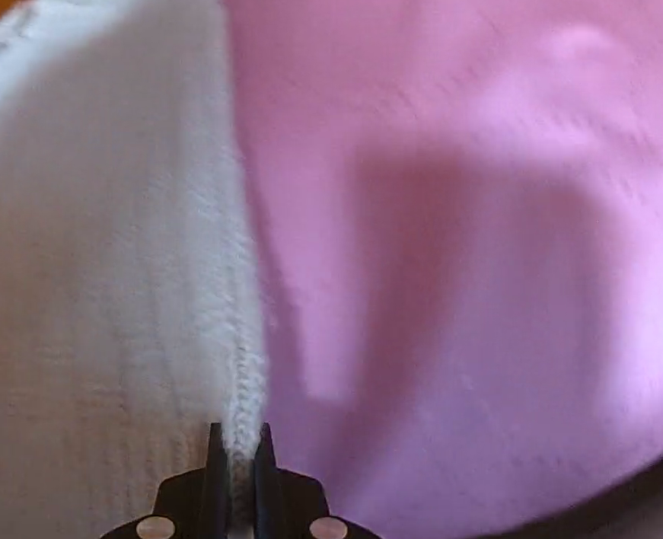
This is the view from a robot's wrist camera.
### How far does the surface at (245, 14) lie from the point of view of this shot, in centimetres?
27.3cm

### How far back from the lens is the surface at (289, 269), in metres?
0.180m

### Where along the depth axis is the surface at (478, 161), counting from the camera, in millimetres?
192mm

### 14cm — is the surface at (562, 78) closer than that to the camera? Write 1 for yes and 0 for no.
0

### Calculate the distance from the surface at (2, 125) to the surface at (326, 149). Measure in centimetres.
20.5cm

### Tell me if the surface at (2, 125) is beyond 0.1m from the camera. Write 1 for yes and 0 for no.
1

